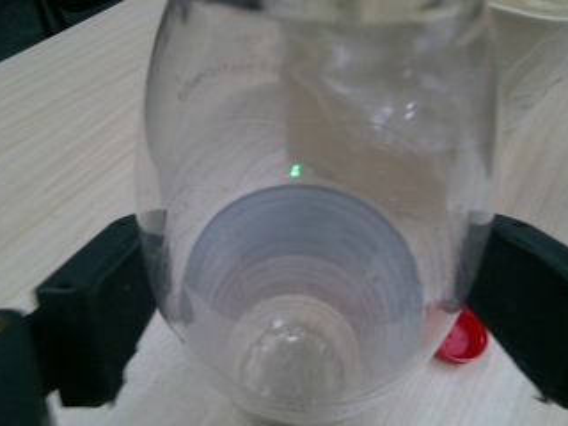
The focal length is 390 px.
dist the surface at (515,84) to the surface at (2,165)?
13 inches
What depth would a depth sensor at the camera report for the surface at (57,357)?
3 inches
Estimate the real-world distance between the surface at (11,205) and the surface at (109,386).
10 inches
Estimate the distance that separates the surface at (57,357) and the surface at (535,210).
12 inches
